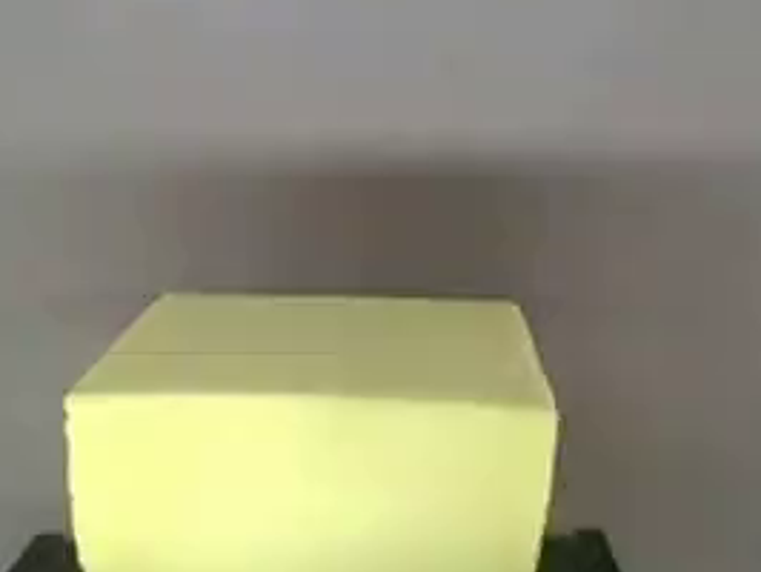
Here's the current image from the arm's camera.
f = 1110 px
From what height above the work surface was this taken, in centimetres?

The camera is at 20.3 cm.

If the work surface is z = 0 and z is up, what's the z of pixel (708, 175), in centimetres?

Its height is 0.0 cm.

